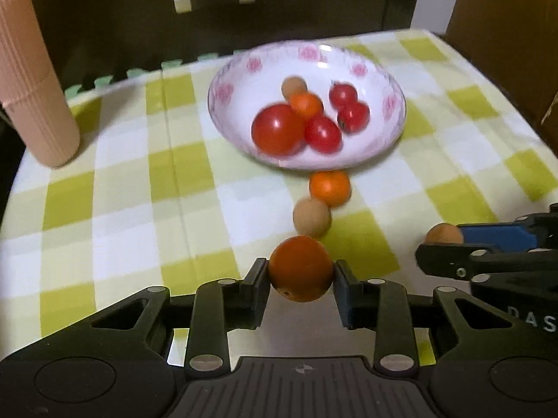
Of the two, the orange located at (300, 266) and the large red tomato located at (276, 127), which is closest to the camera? The orange, I think.
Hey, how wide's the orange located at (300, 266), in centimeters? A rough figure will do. My estimate is 3 centimeters.
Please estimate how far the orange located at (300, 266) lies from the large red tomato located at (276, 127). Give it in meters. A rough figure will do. It's about 0.13 meters.
